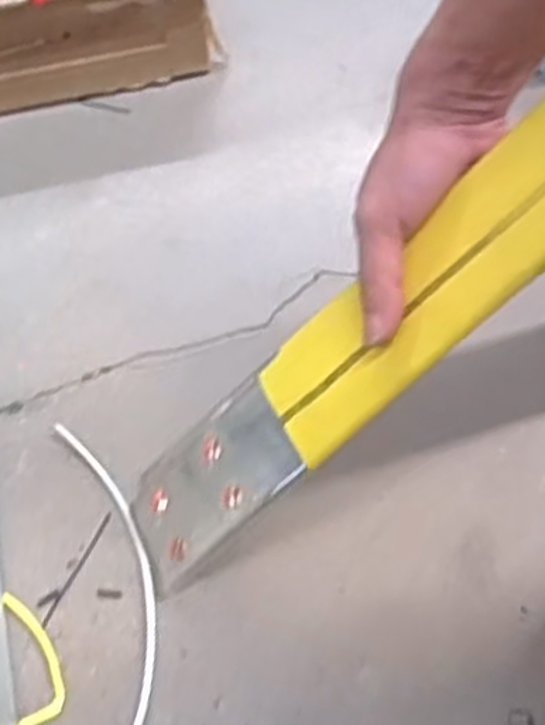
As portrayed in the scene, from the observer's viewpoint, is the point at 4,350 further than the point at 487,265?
Yes

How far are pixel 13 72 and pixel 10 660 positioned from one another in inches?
19.02

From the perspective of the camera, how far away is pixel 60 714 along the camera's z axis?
476 millimetres

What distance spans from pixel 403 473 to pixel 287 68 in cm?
41.3

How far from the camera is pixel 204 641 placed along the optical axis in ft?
1.631

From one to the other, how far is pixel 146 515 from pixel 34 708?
11.7 cm

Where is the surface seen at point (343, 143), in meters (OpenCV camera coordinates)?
(0.058, -0.181, 0.741)

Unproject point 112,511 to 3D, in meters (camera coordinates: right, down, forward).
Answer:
(-0.095, 0.088, 0.542)

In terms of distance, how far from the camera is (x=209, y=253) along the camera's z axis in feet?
2.188

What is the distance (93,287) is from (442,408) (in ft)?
0.850

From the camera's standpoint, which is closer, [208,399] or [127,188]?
[208,399]

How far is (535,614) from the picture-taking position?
0.508 metres

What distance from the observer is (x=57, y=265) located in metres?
0.668

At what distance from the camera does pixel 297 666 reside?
1.613 ft

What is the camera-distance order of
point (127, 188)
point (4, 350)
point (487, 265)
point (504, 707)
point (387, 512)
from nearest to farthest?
point (487, 265) < point (504, 707) < point (387, 512) < point (4, 350) < point (127, 188)

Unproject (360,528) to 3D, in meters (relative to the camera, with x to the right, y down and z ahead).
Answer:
(0.050, 0.094, 0.538)

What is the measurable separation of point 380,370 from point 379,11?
533 mm

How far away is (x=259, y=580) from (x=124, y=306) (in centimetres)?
22.3

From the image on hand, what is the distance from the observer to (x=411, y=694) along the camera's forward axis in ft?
1.594

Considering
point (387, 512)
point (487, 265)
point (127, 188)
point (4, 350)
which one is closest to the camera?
point (487, 265)

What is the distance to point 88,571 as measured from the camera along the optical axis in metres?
0.524

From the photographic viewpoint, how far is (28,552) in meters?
0.530

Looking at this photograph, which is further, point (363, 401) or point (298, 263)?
point (298, 263)
